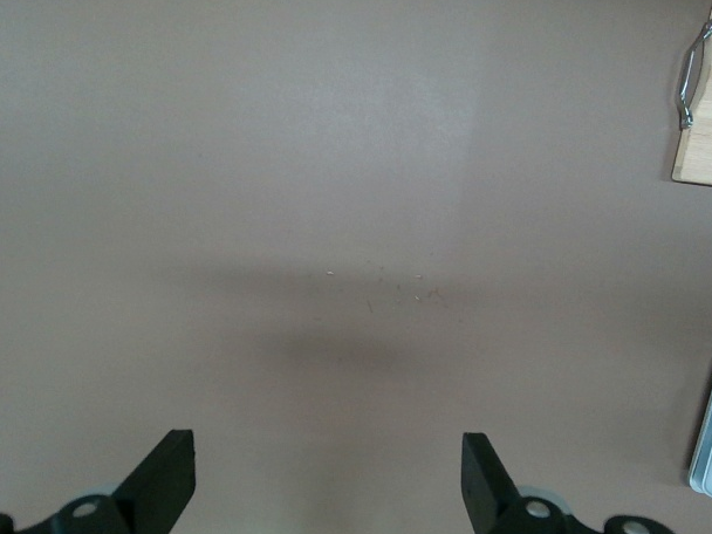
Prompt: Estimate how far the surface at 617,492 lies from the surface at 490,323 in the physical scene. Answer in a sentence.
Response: It's about 313 mm.

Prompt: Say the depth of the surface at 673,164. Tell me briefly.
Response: Maybe 543 mm.

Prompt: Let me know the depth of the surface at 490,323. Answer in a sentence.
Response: The depth is 581 mm.

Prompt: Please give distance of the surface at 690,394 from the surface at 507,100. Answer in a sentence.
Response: It's about 459 mm.

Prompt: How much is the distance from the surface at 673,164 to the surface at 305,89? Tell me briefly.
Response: Roughly 452 mm in a straight line.

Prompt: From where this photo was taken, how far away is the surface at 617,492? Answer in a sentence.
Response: I'd estimate 624 mm.

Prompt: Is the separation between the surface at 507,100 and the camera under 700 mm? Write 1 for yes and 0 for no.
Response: 1

